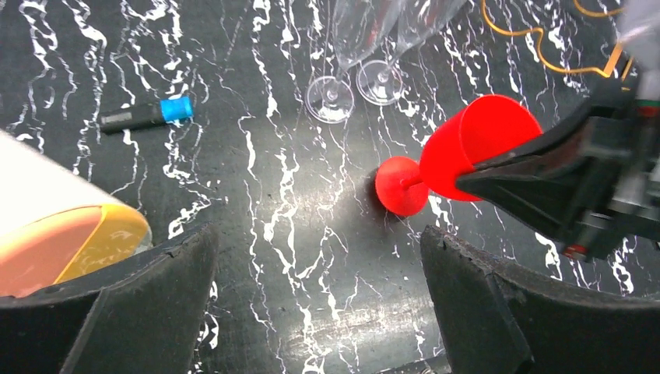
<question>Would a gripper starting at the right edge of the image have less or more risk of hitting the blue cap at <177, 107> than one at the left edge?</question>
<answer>less</answer>
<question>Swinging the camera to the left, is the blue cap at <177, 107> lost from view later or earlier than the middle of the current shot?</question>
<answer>later</answer>
